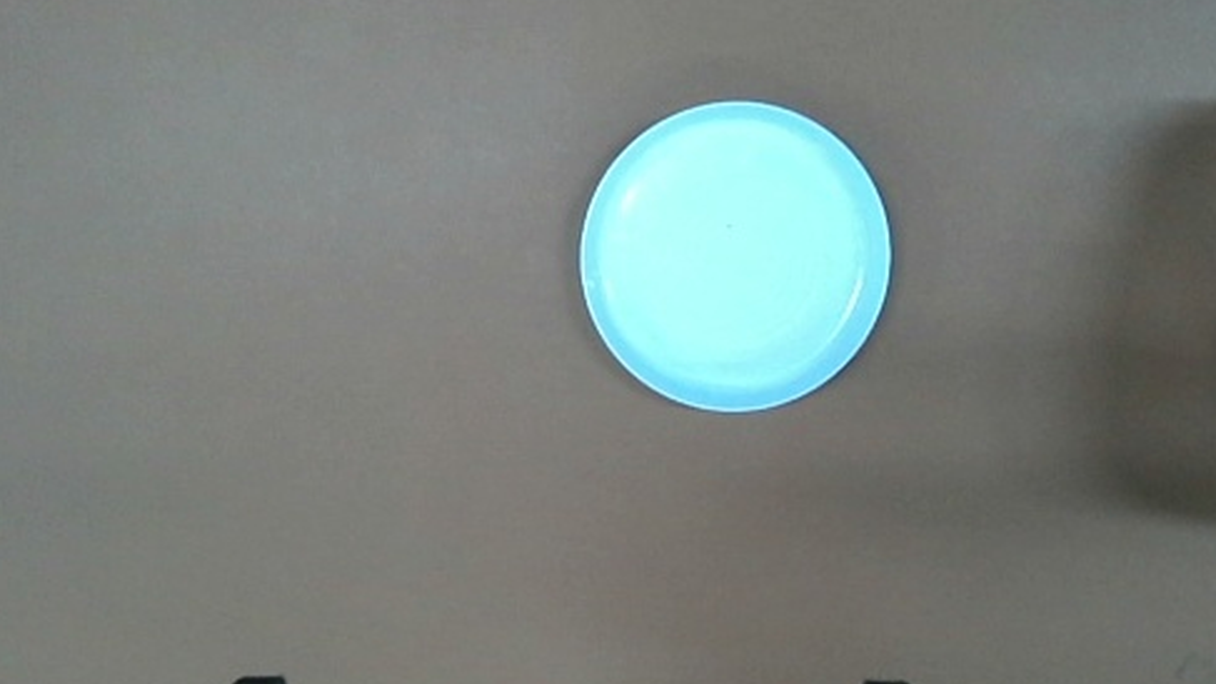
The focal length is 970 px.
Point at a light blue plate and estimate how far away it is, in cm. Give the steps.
Location: (735, 233)
Endpoints: (583, 257), (890, 257)
Span in the image = 890 - 583 = 307 px
Physical span ≈ 18.5 cm
Depth = focal length × physical span / span in the image = 970 × 18.5 / 307 = 58.5 cm
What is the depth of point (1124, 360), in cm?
59.6
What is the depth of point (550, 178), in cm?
60.0
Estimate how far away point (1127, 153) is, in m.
0.579
